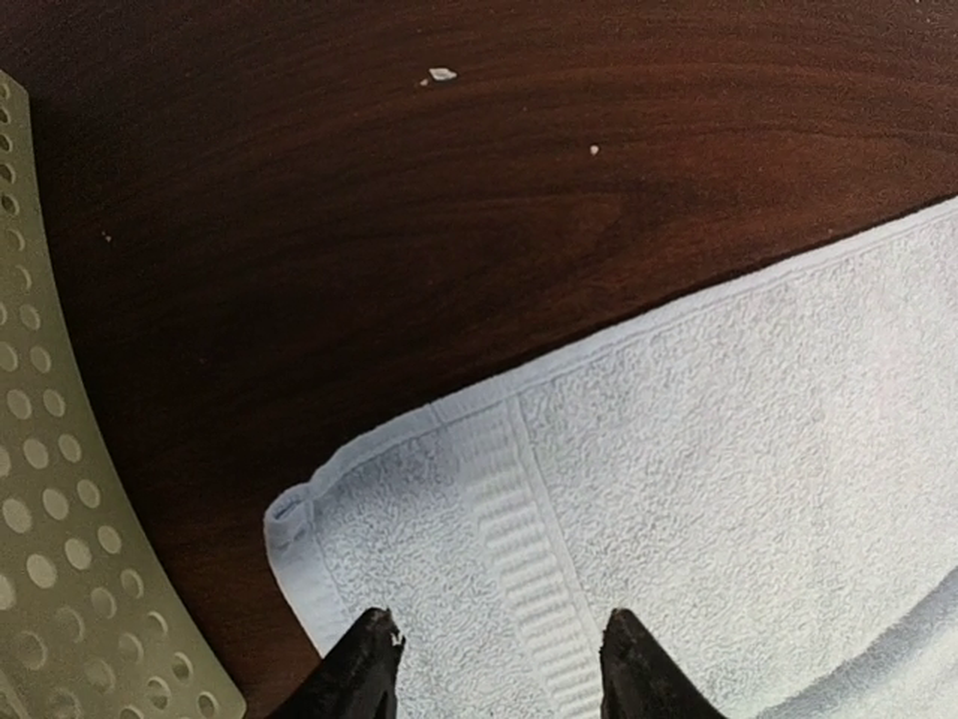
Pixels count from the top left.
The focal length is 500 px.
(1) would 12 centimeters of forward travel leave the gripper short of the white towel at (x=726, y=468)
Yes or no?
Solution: No
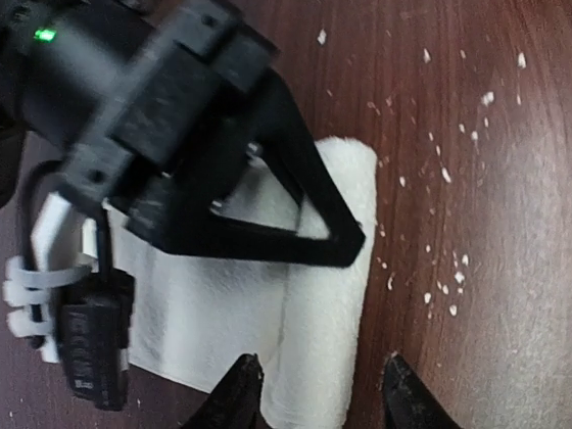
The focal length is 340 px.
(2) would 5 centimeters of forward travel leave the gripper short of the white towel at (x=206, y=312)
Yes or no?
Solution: Yes
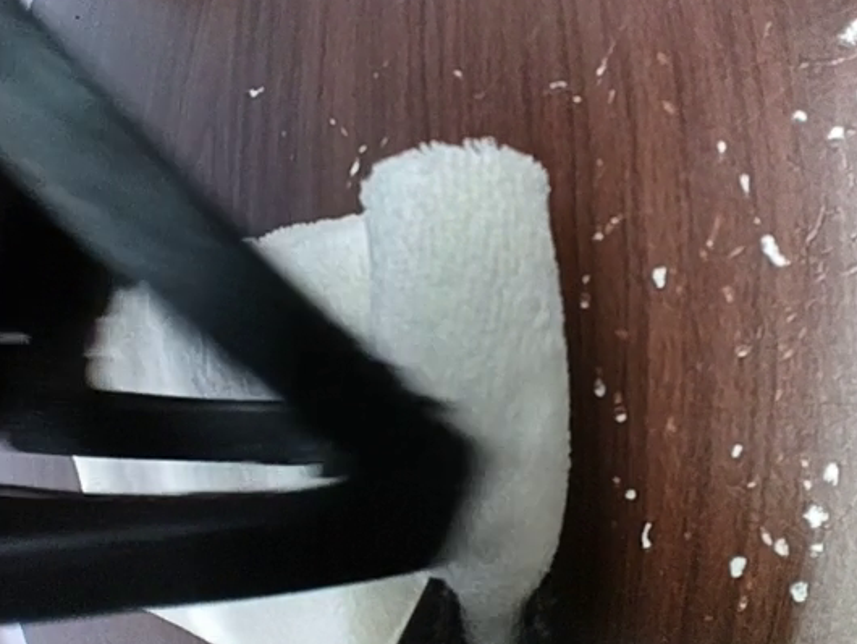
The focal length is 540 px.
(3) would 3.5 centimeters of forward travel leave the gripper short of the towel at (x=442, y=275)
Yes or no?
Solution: No
